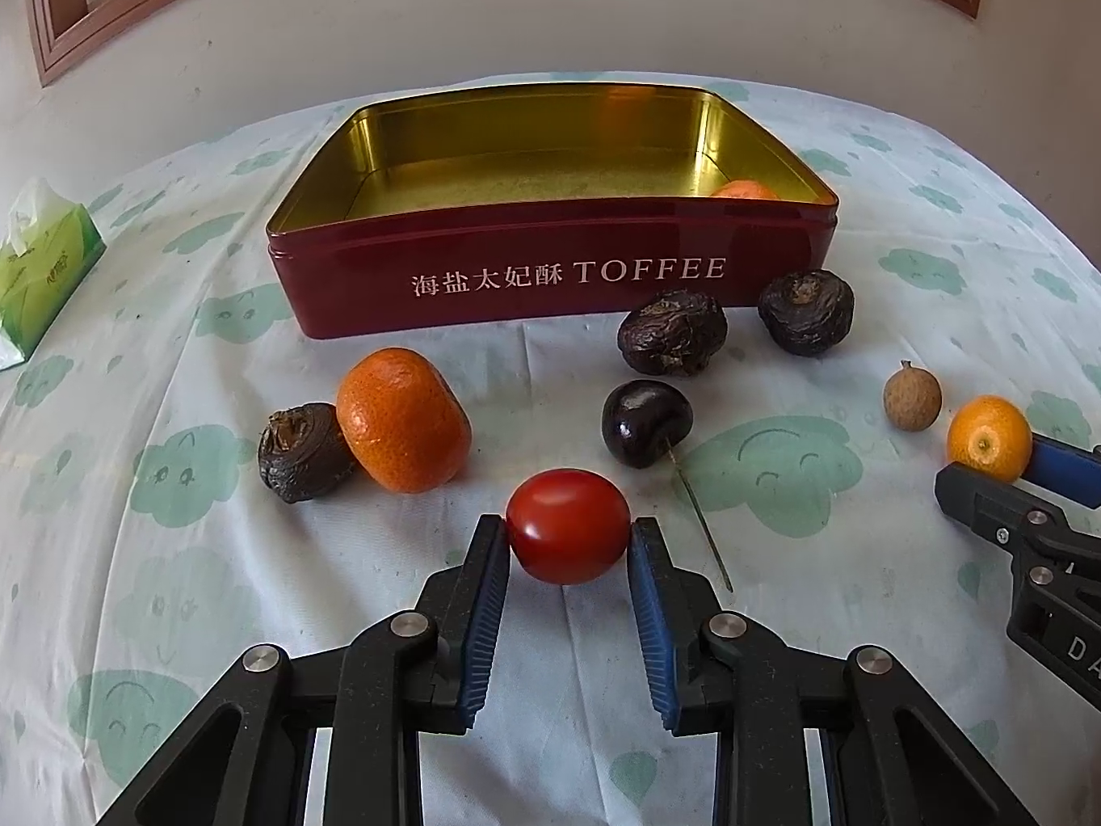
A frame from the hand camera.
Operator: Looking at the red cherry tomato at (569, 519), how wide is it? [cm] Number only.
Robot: 2.9
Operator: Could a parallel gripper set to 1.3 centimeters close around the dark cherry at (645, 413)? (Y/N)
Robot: N
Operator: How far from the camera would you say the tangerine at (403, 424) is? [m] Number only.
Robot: 0.122
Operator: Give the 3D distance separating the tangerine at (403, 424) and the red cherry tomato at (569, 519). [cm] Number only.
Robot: 4.9
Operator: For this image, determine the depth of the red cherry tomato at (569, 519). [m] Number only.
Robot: 0.110
